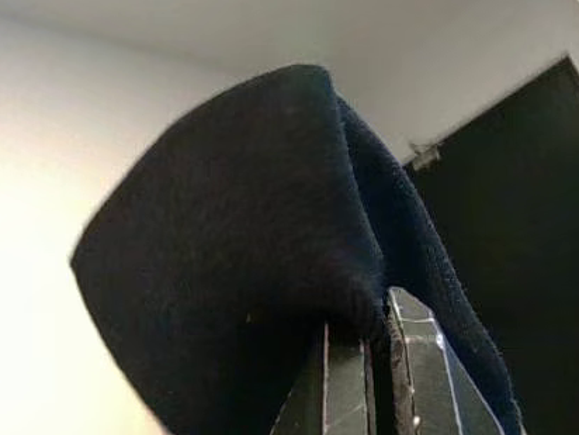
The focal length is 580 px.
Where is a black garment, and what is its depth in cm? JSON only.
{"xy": [266, 220], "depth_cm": 9.9}
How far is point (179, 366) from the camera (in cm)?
10.6
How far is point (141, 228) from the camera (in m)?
0.11
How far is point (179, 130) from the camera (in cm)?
11.0
